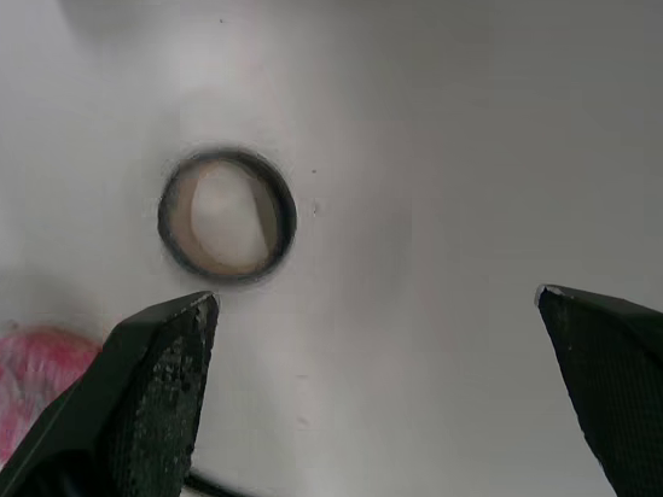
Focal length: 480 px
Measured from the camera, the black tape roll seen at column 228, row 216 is 6.0in away.
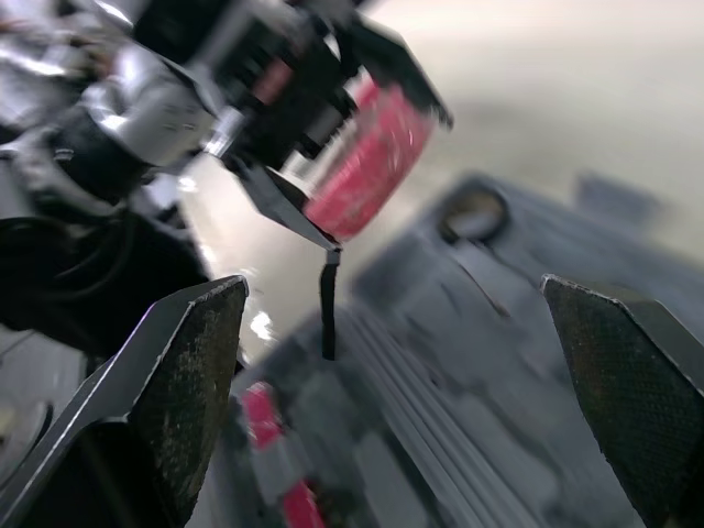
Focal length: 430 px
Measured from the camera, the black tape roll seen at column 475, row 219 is 10.2in away.
